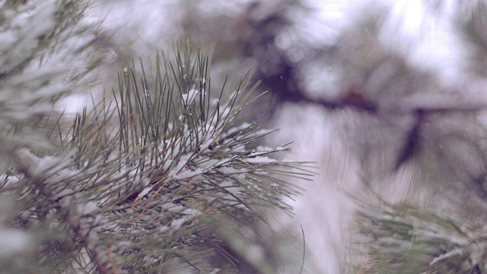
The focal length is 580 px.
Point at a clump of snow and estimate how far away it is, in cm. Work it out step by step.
Position in the image: (259, 160)
Edges: (245, 160), (275, 160)
Size in the image = 275 - 245 = 30 px
True size ~ 2.4 cm
Distance from the camera = focal length * true size / size in the image = 580 * 2.4 / 30 = 46.4 cm
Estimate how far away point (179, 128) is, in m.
0.444
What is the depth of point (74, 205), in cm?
39.8
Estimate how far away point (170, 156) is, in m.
0.439
